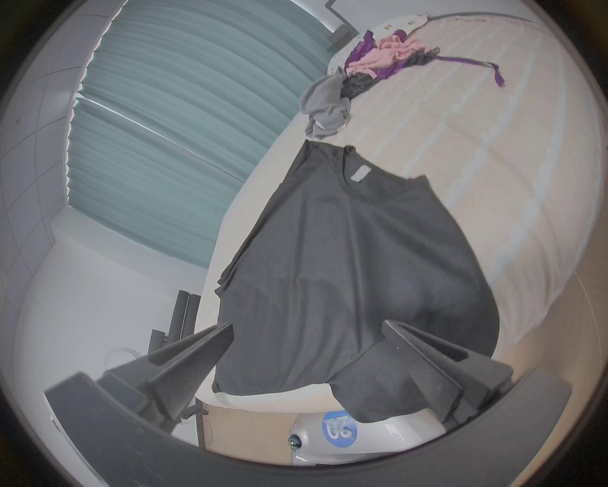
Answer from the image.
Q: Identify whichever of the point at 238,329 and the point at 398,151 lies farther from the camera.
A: The point at 238,329 sits farther back.
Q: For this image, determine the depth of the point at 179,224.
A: Around 182.8 cm.
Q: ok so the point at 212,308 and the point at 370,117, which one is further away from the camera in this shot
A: The point at 212,308, it's more distant.
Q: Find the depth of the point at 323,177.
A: Roughly 32.3 cm from the viewpoint.
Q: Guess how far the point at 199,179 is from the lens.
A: Roughly 152.2 cm from the viewpoint.
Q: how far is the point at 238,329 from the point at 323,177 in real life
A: About 39.5 cm, straight-line.
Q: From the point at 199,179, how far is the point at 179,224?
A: ~72.5 cm
